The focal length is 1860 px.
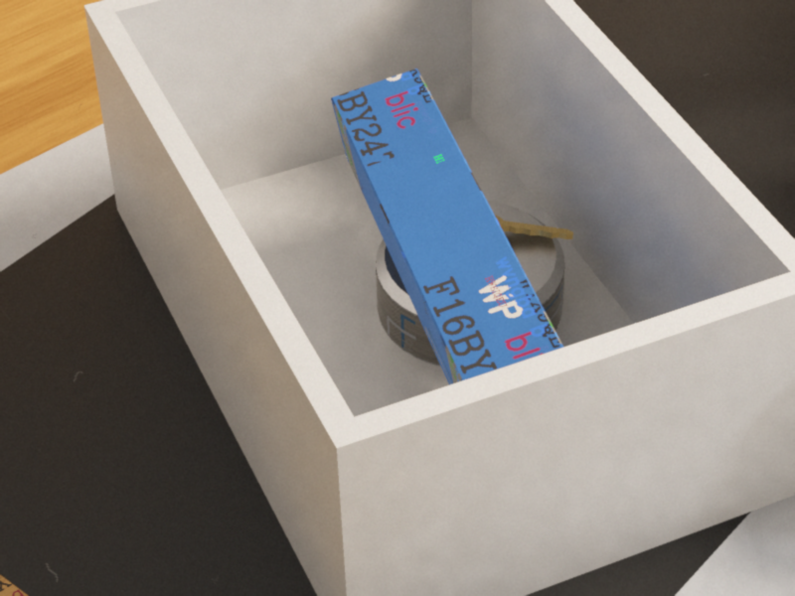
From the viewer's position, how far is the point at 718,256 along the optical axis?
29.54 inches

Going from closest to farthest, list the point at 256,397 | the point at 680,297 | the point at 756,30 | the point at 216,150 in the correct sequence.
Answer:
the point at 256,397 < the point at 680,297 < the point at 216,150 < the point at 756,30

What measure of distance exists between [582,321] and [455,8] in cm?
17.6

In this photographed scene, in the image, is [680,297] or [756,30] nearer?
[680,297]

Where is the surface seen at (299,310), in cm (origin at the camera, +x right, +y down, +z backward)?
(-4.5, 0.6, -86.1)

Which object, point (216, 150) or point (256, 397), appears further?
point (216, 150)

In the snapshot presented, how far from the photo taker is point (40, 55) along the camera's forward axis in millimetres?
1340

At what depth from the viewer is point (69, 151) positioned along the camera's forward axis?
0.959 m

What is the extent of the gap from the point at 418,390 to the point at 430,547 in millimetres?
137

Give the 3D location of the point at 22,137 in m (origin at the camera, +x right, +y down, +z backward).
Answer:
(-0.276, -0.118, -1.369)

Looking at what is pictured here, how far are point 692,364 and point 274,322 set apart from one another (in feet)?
0.509

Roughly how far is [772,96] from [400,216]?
0.284 m

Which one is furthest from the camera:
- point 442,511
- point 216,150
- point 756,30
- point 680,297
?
point 756,30

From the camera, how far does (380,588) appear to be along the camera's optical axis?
0.698 metres

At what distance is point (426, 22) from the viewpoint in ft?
3.002

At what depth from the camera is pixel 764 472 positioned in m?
0.755

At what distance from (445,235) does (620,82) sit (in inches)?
3.95

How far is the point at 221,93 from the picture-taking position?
89.1 cm

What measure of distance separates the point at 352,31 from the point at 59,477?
0.858 feet

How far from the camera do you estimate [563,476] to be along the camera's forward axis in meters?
0.701

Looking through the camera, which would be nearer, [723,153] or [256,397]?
[256,397]

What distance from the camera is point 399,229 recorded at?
78.0 cm

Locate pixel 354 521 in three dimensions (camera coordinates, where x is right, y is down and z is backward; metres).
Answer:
(-0.015, 0.080, -0.667)
